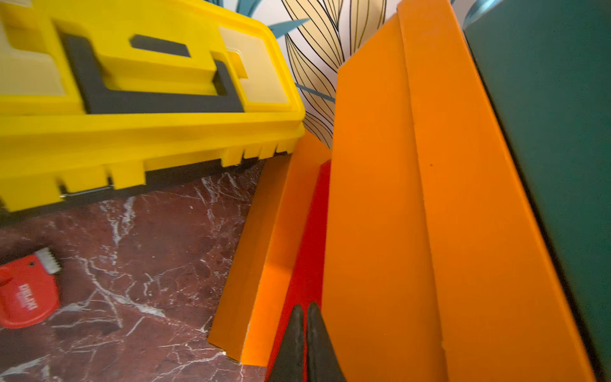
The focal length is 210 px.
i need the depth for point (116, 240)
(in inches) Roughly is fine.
11

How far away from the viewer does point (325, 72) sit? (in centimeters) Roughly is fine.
42

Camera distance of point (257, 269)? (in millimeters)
278

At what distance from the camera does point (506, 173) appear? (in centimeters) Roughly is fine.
8

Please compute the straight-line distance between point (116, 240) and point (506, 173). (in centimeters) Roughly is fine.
37

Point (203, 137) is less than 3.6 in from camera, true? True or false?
false

